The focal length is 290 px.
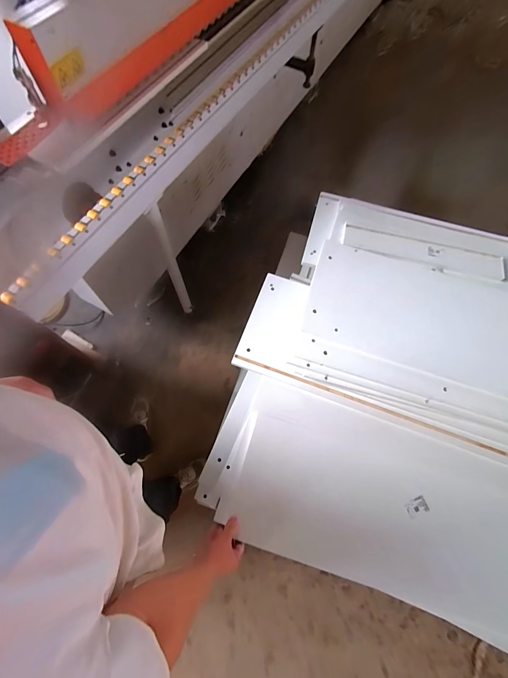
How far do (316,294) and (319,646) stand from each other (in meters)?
1.340

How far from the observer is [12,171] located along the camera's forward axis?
0.812 meters

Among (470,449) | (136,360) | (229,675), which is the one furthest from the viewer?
(136,360)

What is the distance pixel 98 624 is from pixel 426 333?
2.888 ft

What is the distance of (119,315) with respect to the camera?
1.625 metres

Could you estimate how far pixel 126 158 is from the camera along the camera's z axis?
1.013 m

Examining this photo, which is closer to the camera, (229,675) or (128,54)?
(128,54)

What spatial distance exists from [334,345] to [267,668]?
1.260 meters

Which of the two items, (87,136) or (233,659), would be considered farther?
(233,659)

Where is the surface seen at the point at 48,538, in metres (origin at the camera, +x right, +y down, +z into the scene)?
(-0.150, 0.146, 0.204)

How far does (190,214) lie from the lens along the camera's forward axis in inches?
58.95

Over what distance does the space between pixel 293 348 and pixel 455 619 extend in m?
0.721

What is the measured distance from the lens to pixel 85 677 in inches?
7.07

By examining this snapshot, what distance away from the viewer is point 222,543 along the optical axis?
0.607m

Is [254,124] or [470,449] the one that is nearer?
[470,449]

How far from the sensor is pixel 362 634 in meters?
1.119

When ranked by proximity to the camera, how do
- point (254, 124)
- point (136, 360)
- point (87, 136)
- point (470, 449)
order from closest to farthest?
1. point (470, 449)
2. point (87, 136)
3. point (136, 360)
4. point (254, 124)

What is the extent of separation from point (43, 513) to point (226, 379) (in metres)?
1.310

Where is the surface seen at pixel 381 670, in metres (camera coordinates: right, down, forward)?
(0.476, 1.244, 1.075)

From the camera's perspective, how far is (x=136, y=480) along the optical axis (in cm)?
51.9

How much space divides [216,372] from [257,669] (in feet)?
3.869

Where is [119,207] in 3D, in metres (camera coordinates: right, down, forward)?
(-0.381, -0.368, 0.827)

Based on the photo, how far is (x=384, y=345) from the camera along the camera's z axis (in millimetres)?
798
